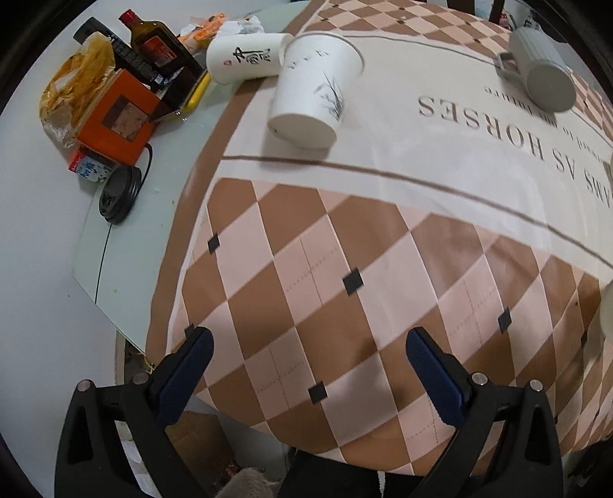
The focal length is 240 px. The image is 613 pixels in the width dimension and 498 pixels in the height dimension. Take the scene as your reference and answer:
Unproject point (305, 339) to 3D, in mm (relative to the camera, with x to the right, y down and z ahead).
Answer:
(-2, 55, 156)

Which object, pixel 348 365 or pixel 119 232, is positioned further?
pixel 119 232

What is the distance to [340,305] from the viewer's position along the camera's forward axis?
15.4 cm

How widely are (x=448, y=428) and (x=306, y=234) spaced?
0.18 meters

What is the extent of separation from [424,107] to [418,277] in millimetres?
155

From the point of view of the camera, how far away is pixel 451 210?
14.4 cm

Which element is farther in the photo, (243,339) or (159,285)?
(159,285)

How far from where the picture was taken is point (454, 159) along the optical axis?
0.15 meters

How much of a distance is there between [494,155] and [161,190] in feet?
1.13

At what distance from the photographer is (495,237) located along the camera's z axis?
13.2 centimetres

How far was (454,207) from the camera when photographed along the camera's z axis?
144 millimetres

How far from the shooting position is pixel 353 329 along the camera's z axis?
149 millimetres

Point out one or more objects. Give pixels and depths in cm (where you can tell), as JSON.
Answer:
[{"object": "grey mug", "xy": [540, 71]}, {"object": "orange box", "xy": [115, 115]}, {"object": "white paper cup", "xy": [314, 92], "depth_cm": 13.0}, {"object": "checkered tablecloth", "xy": [314, 276], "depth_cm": 16.2}]

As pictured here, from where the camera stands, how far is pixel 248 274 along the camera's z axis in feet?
0.57

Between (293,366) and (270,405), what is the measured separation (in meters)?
0.04

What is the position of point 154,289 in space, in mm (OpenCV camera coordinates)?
(-158, 31, 204)

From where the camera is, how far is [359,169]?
16.7 cm

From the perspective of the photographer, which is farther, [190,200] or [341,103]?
[190,200]
